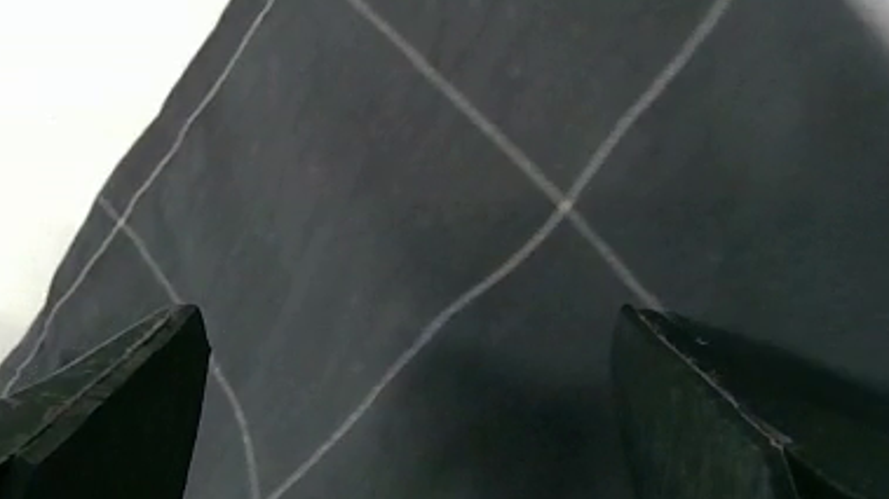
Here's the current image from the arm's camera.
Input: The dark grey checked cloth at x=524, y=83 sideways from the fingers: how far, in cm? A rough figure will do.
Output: 2 to the right
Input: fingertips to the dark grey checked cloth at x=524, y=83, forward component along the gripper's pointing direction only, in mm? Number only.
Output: 48
